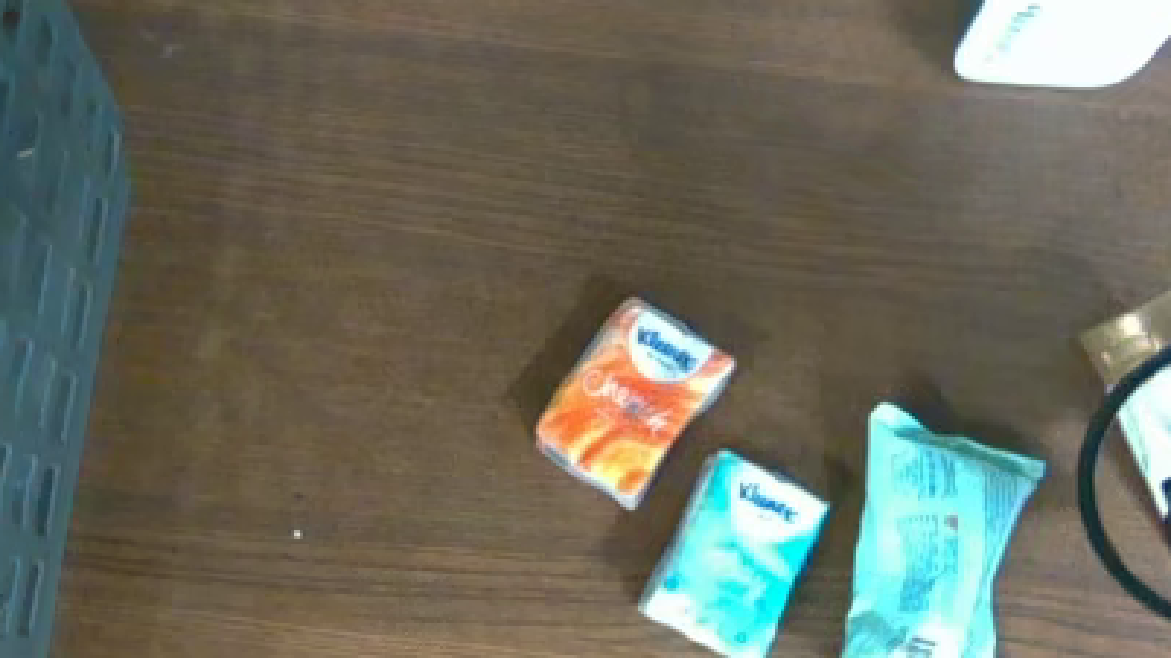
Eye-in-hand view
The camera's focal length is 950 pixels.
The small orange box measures 5 cm across.
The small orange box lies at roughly 40 cm from the camera.
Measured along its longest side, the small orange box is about 8 cm.
